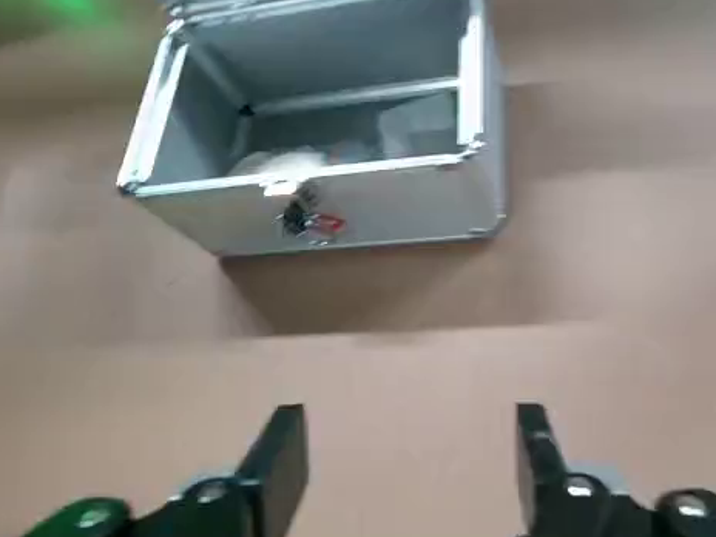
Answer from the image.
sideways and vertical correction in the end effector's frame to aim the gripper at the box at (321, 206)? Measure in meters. left 0.076 meters and up 0.032 meters
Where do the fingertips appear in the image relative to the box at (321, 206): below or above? below
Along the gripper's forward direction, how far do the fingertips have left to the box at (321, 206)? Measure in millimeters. roughly 252 millimeters
